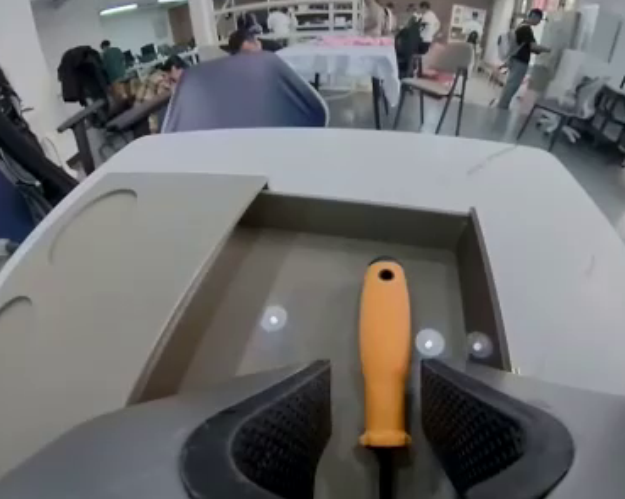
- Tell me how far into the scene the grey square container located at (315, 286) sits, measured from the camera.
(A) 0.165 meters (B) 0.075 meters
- (A) 0.165 meters
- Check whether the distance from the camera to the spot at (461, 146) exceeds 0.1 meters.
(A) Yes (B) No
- (A) Yes
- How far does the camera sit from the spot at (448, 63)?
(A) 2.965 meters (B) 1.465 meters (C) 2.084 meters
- (B) 1.465 meters
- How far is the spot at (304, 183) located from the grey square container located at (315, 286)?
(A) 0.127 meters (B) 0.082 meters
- (A) 0.127 meters
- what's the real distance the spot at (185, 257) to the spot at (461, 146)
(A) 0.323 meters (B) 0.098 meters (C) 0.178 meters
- (A) 0.323 meters
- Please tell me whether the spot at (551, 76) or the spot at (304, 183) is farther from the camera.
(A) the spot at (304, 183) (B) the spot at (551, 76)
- (B) the spot at (551, 76)
